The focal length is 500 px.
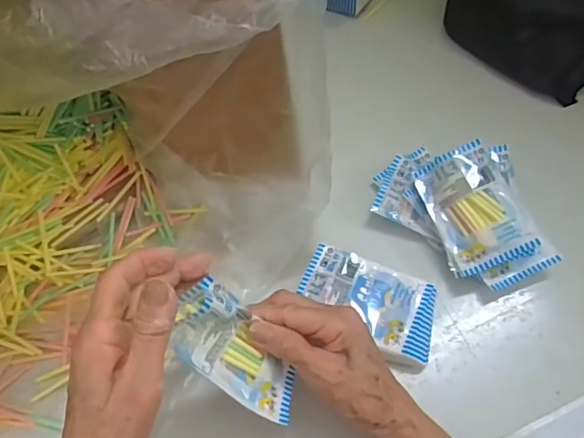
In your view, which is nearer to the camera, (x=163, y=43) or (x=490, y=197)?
(x=163, y=43)

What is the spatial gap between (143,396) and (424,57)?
481 millimetres

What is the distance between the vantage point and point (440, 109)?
0.568 m

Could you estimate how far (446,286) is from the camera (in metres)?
0.435

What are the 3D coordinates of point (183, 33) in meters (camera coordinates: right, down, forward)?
(-0.065, -0.111, 0.298)

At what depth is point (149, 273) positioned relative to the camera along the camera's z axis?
1.000 feet

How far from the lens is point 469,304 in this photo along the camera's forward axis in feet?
1.398

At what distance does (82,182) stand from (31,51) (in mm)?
235

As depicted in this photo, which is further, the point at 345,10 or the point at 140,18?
the point at 345,10

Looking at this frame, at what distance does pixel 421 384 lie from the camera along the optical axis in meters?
0.397

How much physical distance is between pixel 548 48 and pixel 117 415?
0.498 m

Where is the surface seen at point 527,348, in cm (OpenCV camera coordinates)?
(18.8, 10.4, 40.0)

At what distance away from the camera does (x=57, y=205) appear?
48.2cm

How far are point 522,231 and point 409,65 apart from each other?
0.878 ft

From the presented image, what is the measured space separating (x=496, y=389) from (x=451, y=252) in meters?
0.112

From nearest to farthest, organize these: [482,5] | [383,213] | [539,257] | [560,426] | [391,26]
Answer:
1. [560,426]
2. [539,257]
3. [383,213]
4. [482,5]
5. [391,26]

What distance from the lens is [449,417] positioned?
0.386 metres

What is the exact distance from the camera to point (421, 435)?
31.9 centimetres

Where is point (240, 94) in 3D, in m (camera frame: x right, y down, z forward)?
(-0.037, -0.089, 0.358)

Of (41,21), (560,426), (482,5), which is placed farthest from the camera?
(482,5)

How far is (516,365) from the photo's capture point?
0.394 metres

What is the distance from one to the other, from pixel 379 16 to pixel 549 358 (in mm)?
426
